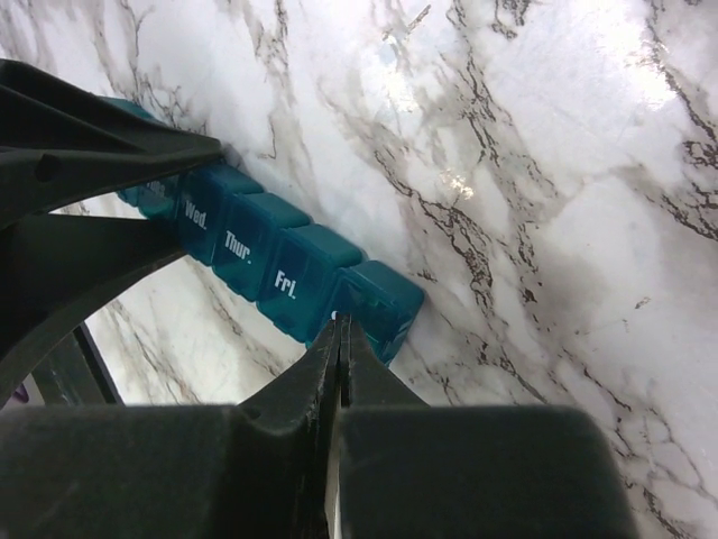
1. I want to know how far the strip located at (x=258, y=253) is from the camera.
Around 17.2 centimetres
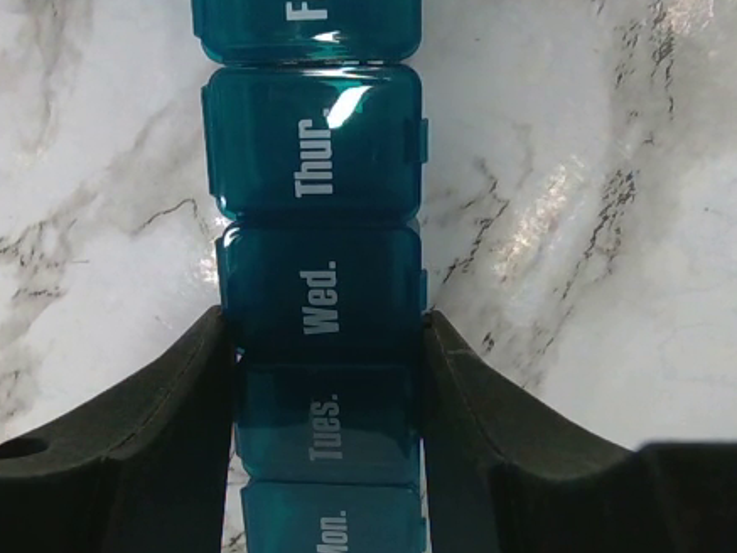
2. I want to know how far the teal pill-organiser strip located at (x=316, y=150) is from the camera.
Around 11.7 centimetres
